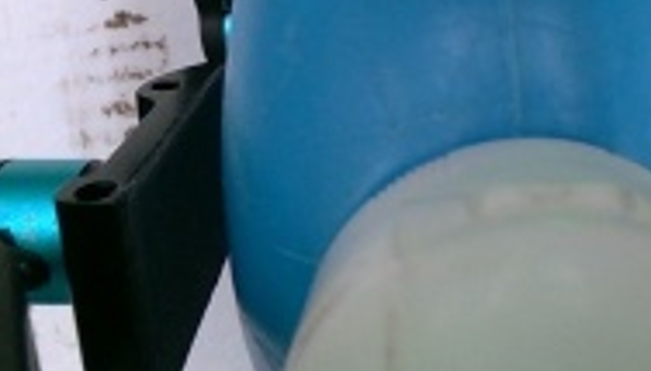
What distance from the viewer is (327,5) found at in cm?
7.4

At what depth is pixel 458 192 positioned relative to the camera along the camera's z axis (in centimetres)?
6.0

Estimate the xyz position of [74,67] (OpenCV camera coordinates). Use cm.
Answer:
(-9.9, -4.8, 30.7)

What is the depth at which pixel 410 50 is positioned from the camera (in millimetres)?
70

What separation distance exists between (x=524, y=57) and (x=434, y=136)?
0.011 meters

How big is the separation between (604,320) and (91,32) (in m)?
0.285

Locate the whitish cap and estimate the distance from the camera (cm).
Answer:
[559, 358], 4.9 cm

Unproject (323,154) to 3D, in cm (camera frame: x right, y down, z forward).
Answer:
(0.0, -0.3, 7.3)

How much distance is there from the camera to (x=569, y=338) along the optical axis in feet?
0.163

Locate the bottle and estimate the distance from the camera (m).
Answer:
(500,8), 0.068 m

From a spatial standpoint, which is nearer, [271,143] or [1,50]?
[271,143]

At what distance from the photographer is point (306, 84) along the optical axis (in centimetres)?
7.4

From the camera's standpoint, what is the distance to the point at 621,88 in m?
0.068

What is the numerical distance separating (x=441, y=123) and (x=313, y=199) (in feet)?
0.048

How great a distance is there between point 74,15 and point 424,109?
0.263 metres

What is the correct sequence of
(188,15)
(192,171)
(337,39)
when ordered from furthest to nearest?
1. (188,15)
2. (192,171)
3. (337,39)

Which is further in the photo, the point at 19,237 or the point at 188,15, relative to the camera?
the point at 188,15

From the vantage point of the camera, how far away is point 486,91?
0.222 ft

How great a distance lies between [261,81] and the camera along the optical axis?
0.077 m
